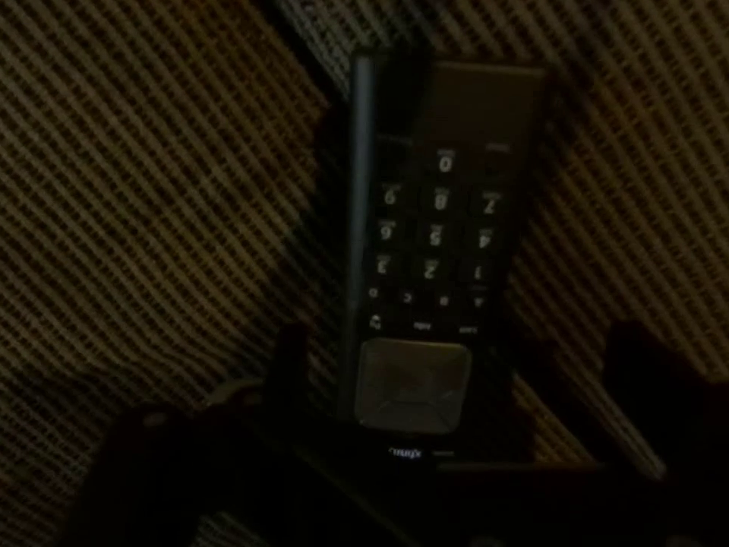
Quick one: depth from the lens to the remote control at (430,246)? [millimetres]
155 millimetres
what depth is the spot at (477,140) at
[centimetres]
14.5 centimetres
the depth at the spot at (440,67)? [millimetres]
139 millimetres
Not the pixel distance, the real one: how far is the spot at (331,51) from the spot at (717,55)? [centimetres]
11.0 centimetres
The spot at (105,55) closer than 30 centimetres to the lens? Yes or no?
Yes
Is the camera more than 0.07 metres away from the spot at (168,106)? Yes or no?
Yes
